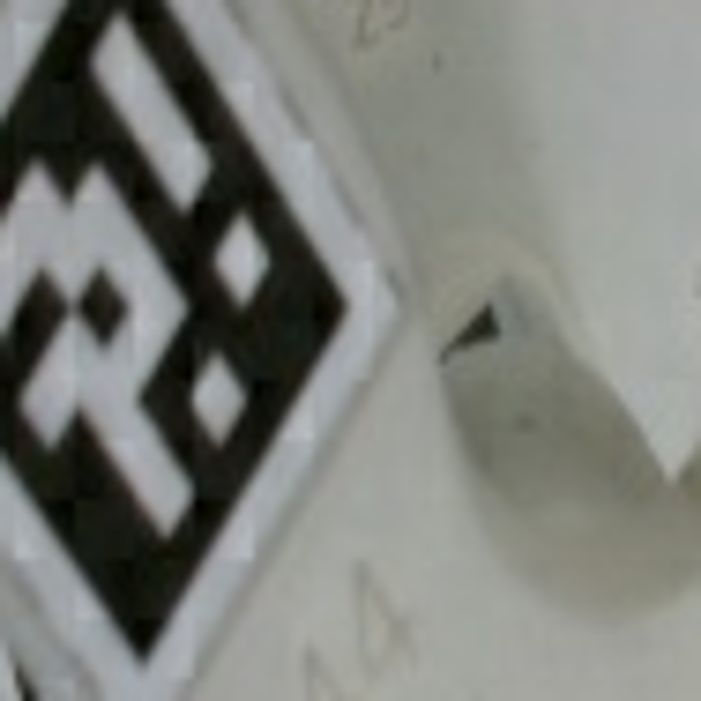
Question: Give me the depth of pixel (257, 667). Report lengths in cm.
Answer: 8.1cm

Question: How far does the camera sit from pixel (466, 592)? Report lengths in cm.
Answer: 8.0cm

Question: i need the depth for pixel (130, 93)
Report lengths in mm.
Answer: 76mm

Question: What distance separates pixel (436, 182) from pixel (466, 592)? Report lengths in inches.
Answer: 4.2in

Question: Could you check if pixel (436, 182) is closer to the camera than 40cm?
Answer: yep

